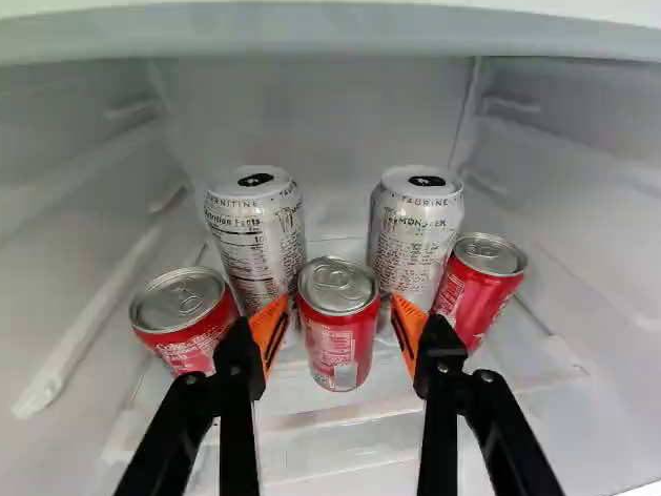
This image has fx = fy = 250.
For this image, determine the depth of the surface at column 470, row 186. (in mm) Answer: 348 millimeters.
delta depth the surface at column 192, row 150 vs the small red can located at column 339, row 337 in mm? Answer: 171 millimeters.
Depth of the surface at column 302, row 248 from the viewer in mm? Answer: 180 millimeters.
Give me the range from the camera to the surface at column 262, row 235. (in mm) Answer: 154 millimeters.
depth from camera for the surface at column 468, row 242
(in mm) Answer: 196 millimeters.
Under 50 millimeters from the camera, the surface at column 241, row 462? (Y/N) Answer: N.
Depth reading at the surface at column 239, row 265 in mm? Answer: 166 millimeters.
